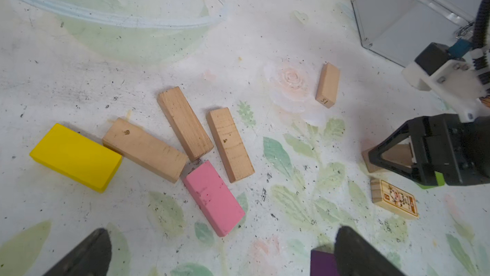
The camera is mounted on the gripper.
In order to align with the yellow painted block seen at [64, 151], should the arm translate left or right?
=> The answer is left.
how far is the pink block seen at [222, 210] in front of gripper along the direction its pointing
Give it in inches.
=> 3.6 inches.
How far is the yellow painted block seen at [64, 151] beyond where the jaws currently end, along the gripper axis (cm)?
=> Still 9.6 centimetres.
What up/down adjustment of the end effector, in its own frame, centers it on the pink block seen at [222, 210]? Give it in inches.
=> In the end effector's frame, the vertical correction needed to align with the pink block seen at [222, 210] is 3.3 inches down.
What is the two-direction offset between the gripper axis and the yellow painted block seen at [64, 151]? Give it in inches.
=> Go 5.1 inches to the left and 1.0 inches down.
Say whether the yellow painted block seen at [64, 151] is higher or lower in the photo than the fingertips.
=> The yellow painted block seen at [64, 151] is higher in the photo.
